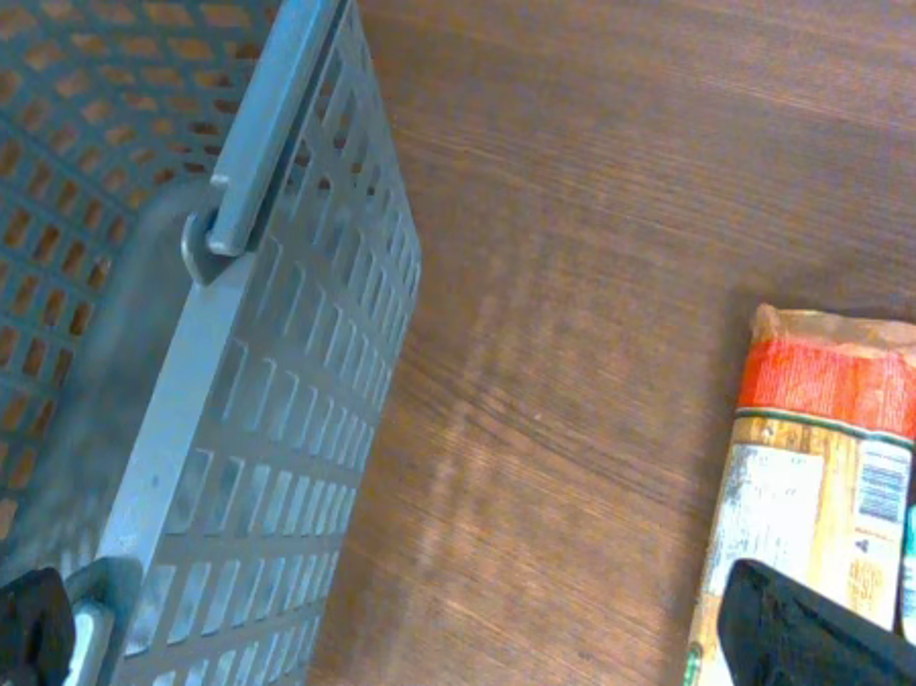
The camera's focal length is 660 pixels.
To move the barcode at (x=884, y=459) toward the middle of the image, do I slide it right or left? left
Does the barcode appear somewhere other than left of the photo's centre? yes
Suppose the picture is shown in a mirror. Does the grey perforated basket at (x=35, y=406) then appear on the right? yes
